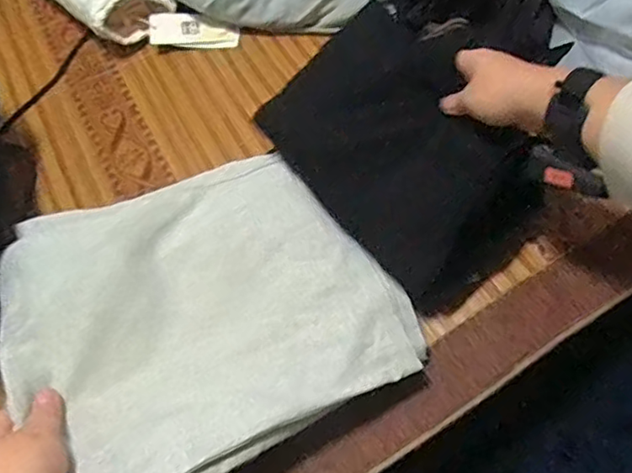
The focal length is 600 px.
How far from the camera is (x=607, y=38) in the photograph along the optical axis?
1.746ft

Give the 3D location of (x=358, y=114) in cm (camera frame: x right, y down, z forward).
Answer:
(4.3, -12.2, 59.7)

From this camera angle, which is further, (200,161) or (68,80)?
(68,80)

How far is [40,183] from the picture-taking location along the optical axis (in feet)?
2.347

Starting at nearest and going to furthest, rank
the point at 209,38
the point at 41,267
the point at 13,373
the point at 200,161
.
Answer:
the point at 13,373
the point at 41,267
the point at 200,161
the point at 209,38

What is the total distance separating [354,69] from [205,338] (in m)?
0.289

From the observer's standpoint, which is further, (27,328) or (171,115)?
(171,115)

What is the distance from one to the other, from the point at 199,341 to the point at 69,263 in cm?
13.9

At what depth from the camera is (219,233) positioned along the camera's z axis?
60.9 centimetres

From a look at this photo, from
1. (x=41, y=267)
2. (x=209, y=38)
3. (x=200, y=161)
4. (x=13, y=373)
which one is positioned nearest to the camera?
(x=13, y=373)

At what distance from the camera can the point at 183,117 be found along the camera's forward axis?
743 mm

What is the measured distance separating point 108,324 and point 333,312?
0.632 ft

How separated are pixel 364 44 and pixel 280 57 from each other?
207mm

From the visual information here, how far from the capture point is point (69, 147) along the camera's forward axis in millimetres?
737

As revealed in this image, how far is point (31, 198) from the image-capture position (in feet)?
2.309

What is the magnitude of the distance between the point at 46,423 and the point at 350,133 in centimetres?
35.0

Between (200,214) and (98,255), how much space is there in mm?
97

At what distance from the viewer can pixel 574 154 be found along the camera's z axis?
17.76 inches

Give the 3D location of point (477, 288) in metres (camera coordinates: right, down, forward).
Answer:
(0.157, 0.050, 0.571)

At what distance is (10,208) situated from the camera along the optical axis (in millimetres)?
661

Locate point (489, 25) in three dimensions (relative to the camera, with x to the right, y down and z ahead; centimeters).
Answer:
(19.5, -23.9, 64.9)

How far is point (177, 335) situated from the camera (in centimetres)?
55.5

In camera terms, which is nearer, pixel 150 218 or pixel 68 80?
pixel 150 218
